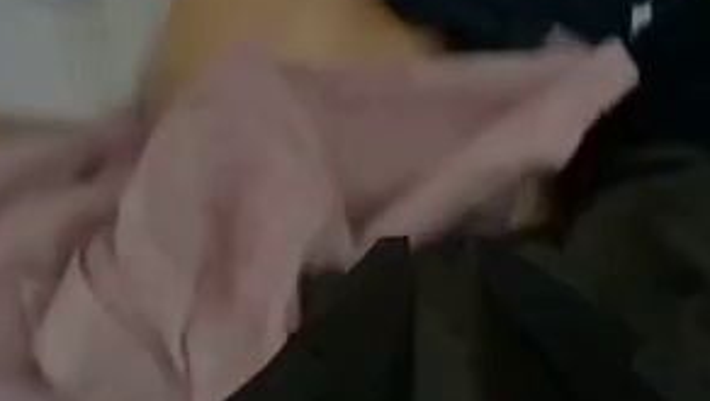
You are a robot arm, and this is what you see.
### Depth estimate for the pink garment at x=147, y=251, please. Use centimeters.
About 34.4 centimeters

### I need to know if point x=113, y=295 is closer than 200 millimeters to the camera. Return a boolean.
False

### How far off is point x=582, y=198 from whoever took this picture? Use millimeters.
About 461 millimeters

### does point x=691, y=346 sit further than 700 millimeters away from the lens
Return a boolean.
False

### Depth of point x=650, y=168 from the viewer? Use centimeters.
About 45.4 centimeters

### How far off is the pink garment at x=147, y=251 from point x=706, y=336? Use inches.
About 10.2 inches

